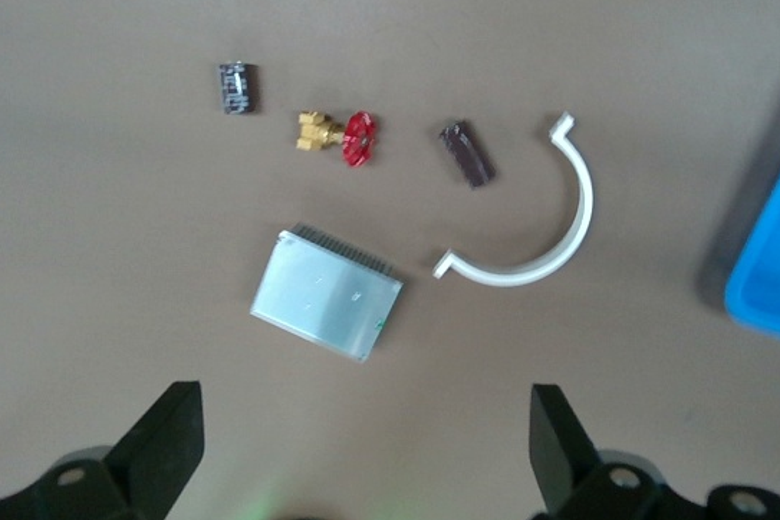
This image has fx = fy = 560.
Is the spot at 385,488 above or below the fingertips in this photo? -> Below
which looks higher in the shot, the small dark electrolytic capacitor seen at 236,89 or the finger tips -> The small dark electrolytic capacitor seen at 236,89
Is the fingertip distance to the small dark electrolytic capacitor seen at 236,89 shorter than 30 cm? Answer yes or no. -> No
